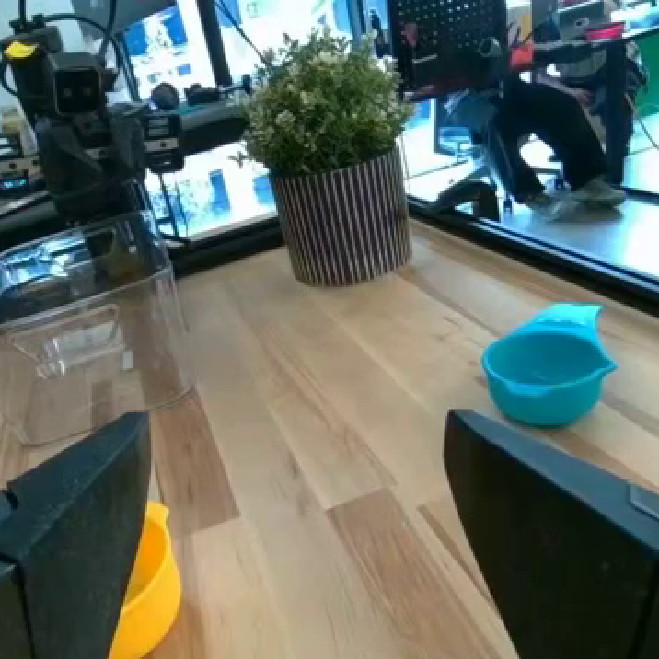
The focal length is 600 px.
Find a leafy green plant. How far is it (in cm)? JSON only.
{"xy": [330, 113], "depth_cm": 52.3}
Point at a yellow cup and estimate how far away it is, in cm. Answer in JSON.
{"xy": [153, 589], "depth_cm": 26.3}
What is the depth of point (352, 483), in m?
0.34
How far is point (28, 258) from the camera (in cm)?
60.9
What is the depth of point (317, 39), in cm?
54.7
